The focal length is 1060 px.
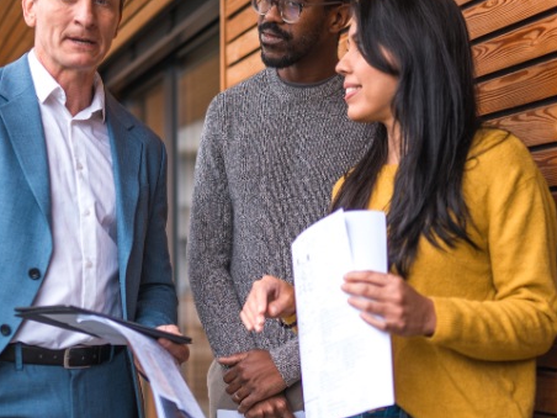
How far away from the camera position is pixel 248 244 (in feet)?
7.29

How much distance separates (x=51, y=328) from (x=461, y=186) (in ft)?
2.47

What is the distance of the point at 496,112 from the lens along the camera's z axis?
7.11ft

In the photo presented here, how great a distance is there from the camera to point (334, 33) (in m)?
2.23

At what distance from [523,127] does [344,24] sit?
45 cm

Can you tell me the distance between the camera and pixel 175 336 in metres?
1.73

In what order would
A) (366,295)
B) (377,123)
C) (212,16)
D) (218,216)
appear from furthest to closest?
(212,16) > (218,216) > (377,123) > (366,295)

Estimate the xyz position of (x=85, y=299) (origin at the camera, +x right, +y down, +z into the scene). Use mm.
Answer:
(-349, 163, 1904)

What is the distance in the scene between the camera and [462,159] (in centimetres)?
166

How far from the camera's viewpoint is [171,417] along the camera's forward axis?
5.66 ft

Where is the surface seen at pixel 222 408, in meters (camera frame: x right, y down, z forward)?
(-0.12, 0.42, 2.24)

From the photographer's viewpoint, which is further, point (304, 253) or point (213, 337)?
point (213, 337)

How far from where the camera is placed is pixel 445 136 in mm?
1661

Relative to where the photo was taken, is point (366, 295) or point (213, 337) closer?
point (366, 295)

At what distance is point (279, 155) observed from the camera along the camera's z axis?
2.22 m

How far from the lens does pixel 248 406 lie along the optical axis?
210 cm

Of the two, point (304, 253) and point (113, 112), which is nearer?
point (304, 253)

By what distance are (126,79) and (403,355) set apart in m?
4.70

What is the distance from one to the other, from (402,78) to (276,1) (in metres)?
0.57

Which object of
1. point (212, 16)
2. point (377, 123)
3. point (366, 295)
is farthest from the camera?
point (212, 16)

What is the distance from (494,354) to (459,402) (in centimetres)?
10

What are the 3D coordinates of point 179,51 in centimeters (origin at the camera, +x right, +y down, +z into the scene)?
(-48, -76, 510)

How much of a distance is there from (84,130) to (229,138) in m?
0.40
